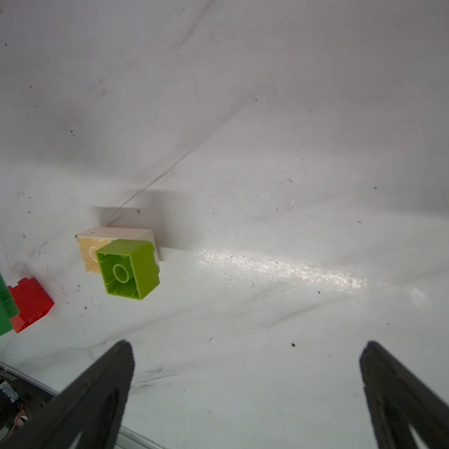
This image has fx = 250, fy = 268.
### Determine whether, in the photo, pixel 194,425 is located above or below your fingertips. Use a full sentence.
In the photo, pixel 194,425 is below the fingertips.

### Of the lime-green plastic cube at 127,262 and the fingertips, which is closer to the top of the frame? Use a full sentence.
The lime-green plastic cube at 127,262 is closer to the top edge than the fingertips.

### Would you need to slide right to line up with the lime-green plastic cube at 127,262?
nope

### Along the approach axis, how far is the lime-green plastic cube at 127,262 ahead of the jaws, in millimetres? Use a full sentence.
Measured along the approach axis, the fingertips are short of the lime-green plastic cube at 127,262 by 73 millimetres.

